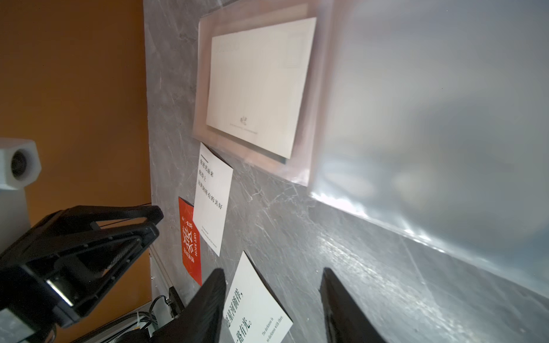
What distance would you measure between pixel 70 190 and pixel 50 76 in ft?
0.791

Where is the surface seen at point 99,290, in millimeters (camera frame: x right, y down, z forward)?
(-146, 93, 165)

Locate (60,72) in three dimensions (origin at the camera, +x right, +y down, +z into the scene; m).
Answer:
(-0.444, -0.191, 0.400)

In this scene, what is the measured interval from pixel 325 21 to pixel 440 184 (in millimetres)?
112

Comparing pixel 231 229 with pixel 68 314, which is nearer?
pixel 68 314

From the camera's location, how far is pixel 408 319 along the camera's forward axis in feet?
0.439

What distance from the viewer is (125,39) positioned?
45.0 centimetres

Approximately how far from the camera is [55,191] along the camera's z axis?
18.05 inches

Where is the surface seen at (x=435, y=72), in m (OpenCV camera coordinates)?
(0.075, -0.043, 0.092)

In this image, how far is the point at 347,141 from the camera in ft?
0.402

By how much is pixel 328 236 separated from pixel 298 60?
5.18 inches

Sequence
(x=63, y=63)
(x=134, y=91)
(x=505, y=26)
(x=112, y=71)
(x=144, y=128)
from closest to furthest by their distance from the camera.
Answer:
(x=505, y=26)
(x=63, y=63)
(x=112, y=71)
(x=134, y=91)
(x=144, y=128)

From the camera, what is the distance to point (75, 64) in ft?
1.347

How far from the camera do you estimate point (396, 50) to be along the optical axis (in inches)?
3.92

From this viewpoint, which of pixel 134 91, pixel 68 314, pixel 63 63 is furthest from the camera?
pixel 134 91

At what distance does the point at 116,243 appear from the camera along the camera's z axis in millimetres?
169

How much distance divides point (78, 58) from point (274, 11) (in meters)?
0.497

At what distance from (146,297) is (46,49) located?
2.436 ft

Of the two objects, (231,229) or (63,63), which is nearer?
(231,229)

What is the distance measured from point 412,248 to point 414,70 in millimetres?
97

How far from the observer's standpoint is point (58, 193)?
464 mm

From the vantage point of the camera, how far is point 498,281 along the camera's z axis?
0.102 metres

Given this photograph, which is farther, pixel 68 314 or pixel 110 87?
pixel 110 87
